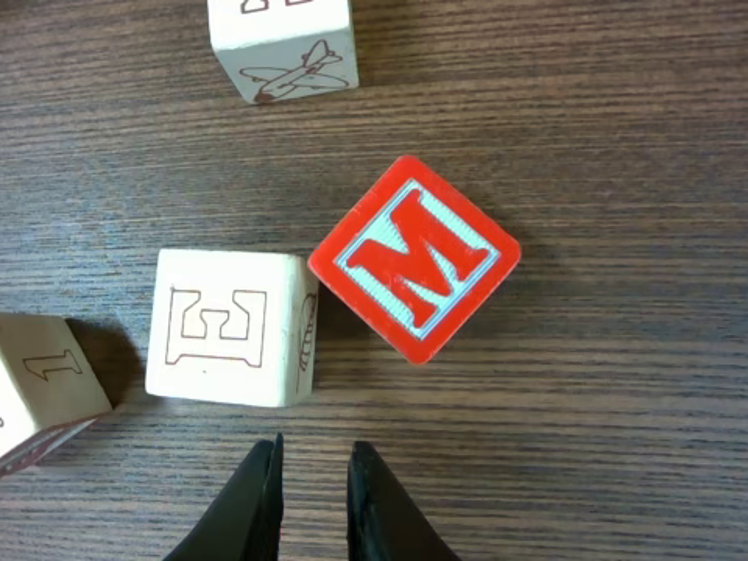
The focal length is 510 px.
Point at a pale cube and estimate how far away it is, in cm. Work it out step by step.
Position in the image: (282, 39)
Edge pixels: (214, 51), (354, 51)
Size in pixels = 354 − 214 = 140 px
True size ≈ 3.1 cm
Depth = focal length × true size ÷ size in pixels = 510 × 3.1 ÷ 140 = 11.3 cm
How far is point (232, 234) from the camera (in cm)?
13.5
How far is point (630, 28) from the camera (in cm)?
12.5
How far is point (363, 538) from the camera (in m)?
0.07
